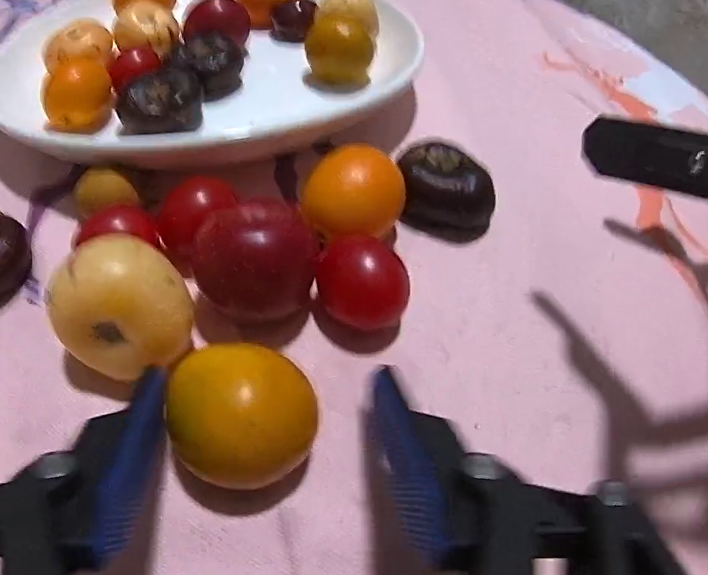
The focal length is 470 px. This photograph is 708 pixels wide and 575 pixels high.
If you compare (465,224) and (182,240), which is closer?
(182,240)

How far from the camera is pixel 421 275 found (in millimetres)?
173

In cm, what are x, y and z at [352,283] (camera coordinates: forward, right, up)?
(13.8, -0.1, 0.1)

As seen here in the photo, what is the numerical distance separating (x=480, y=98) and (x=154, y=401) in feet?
0.823

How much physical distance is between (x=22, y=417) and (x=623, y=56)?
1.708 ft

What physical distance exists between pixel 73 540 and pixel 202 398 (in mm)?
48

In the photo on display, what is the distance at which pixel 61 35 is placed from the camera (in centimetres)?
20.0

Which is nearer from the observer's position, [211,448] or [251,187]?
[211,448]

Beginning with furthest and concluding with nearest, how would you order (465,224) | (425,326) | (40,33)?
1. (40,33)
2. (465,224)
3. (425,326)

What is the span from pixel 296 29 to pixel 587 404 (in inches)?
10.12

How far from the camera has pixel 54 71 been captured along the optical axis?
17.1cm

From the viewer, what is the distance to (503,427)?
13.8cm

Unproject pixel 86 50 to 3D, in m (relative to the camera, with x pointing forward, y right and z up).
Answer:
(0.203, -0.144, 0.133)

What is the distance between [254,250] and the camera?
127mm

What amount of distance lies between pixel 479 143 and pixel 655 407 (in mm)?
156

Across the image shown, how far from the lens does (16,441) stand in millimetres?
109

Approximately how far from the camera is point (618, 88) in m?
0.321

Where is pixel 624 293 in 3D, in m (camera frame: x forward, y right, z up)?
(0.179, 0.119, -0.004)

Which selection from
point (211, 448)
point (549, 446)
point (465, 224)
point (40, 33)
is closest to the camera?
point (211, 448)

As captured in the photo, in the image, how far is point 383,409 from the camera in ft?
0.363

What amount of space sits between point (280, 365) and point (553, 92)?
0.277 m

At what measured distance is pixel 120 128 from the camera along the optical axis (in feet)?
0.640

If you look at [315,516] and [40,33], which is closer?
[315,516]
